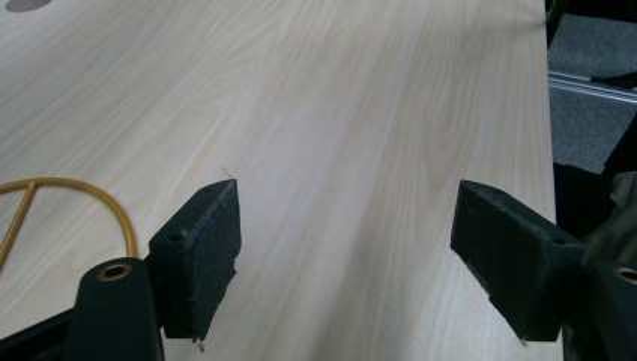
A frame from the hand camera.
Is the spot at <586, 148> or the spot at <400, 200> the nearer one? the spot at <400, 200>
what's the real distance the spot at <570, 160> to the spot at <32, 205>
No need to be exact. about 51 inches
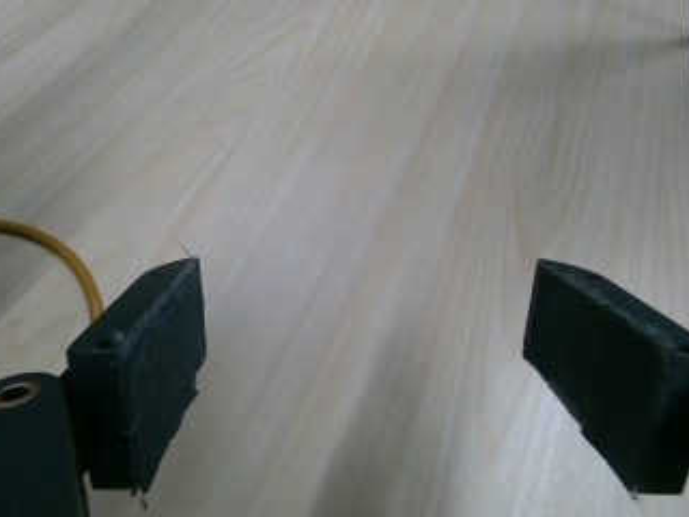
Is the spot at <655, 418> or the spot at <151, 266> the nearer one? the spot at <655, 418>
what's the real distance the spot at <655, 418> to the spot at <192, 235>
No need to be exact. about 7 inches
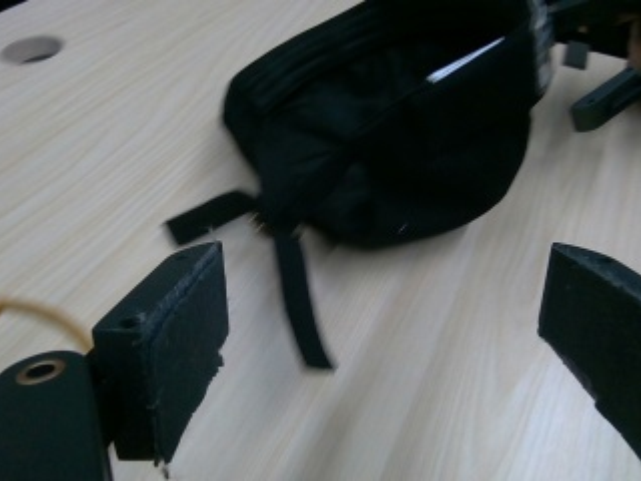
Is the spot at <535, 29> or the spot at <457, 289> the nearer one? the spot at <535, 29>
what's the real distance the spot at <457, 289> to the spot at <233, 91>
No need to be exact. about 8 inches
